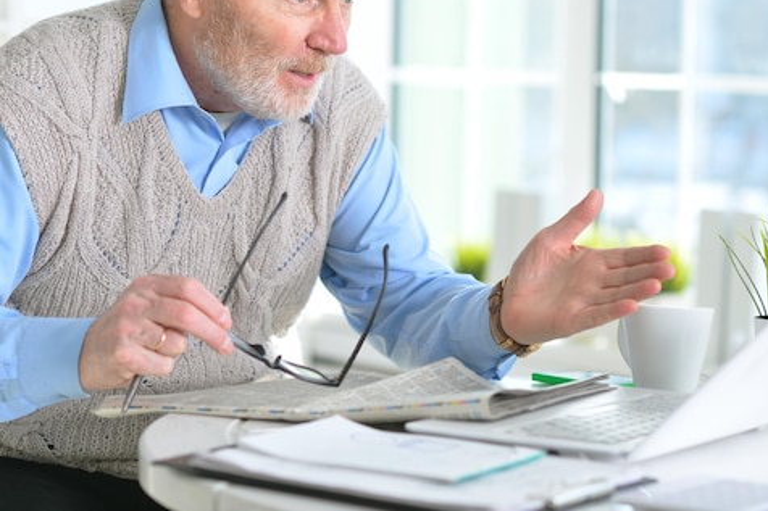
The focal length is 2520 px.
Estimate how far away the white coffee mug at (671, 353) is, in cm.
231.7
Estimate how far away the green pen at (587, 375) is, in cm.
237.7
